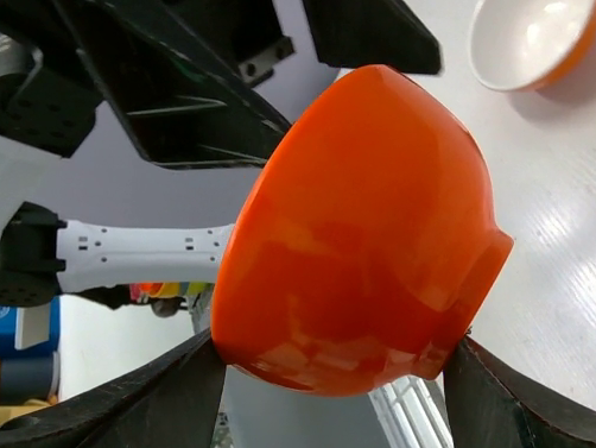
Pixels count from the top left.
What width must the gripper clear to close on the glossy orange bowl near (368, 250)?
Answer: 66mm.
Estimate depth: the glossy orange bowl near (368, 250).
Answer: 111mm.
